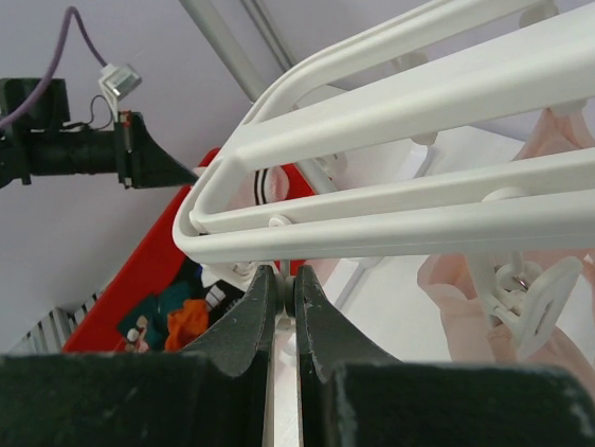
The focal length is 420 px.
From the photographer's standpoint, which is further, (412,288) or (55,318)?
(55,318)

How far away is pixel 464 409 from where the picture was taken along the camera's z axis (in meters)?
0.032

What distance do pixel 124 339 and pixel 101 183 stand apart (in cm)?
31.6

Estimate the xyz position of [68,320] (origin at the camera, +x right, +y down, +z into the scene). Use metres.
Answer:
(-0.473, 0.200, 0.854)

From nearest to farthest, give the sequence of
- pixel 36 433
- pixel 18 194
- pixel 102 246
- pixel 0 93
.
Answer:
pixel 36 433 → pixel 0 93 → pixel 18 194 → pixel 102 246

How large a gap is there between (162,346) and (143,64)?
51.2cm

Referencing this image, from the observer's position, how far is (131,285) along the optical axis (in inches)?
27.88

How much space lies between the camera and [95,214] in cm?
83.7

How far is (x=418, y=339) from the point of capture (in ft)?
1.582

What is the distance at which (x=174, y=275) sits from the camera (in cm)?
74.6

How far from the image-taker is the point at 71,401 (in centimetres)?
3.2

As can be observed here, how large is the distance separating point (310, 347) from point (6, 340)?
995 mm

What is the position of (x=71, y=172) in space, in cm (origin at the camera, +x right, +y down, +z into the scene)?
(-28.9, -6.6, 52.8)

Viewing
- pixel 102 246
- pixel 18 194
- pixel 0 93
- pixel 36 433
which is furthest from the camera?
pixel 102 246

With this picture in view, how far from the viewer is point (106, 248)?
88.2 cm

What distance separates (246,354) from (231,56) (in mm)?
301

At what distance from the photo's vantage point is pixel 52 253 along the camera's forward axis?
82.2cm

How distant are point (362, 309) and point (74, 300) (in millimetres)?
668

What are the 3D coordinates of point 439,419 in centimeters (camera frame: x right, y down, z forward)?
(1.1, 1.5, 3.2)

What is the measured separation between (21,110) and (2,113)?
3.0 cm

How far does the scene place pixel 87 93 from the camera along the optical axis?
0.735 metres

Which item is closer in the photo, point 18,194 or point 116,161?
point 116,161
